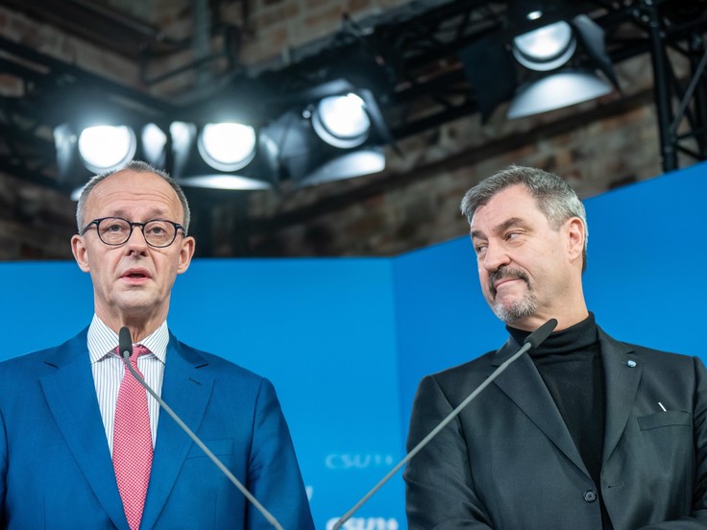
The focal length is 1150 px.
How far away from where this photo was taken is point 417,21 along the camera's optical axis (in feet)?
17.7

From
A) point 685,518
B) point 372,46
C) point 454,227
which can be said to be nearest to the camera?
point 685,518

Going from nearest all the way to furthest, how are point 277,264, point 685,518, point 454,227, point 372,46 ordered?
point 685,518, point 277,264, point 372,46, point 454,227

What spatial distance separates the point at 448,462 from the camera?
86.6 inches

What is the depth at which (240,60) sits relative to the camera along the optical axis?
722 cm

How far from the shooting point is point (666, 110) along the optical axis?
15.9 ft

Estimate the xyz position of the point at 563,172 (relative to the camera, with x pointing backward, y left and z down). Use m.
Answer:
(-5.98, -1.09, -0.48)

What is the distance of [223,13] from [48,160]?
1.81 m

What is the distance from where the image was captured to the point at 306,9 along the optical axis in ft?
22.8

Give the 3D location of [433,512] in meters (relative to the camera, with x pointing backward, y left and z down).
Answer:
(-2.13, -0.15, 0.46)

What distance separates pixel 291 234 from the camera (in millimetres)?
7007

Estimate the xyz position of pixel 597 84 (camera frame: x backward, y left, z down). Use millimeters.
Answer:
(-4849, -1025, -760)

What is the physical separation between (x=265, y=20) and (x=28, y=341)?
3.57 m

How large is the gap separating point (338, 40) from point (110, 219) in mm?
3450

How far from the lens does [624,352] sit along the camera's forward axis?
7.75 feet

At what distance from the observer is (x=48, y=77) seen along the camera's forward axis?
5516mm

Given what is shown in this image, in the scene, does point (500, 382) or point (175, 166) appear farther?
point (175, 166)

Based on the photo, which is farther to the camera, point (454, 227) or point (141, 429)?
point (454, 227)

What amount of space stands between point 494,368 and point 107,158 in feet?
11.4

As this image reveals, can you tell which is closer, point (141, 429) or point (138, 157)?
point (141, 429)

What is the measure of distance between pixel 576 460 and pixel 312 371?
2.35 meters

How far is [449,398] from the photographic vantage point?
2314 millimetres

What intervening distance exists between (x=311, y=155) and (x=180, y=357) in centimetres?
332
